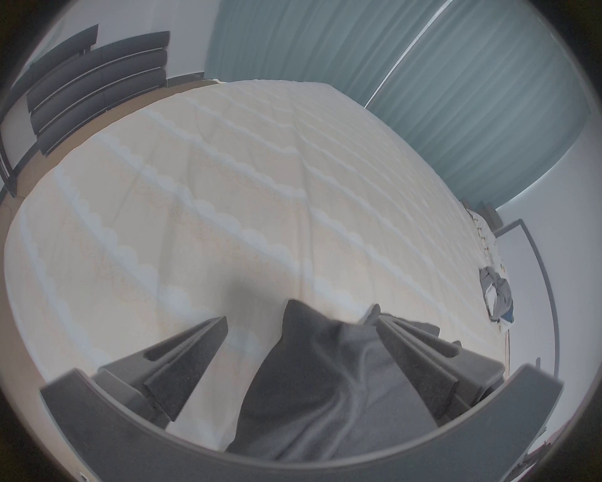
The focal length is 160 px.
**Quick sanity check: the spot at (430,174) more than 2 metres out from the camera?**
No

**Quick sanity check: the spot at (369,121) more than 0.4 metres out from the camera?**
Yes

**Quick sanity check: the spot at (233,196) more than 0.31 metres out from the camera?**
No

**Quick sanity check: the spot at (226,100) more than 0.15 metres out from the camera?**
Yes

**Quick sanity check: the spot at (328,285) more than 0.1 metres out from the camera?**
Yes

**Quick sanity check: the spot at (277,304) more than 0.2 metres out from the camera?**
No

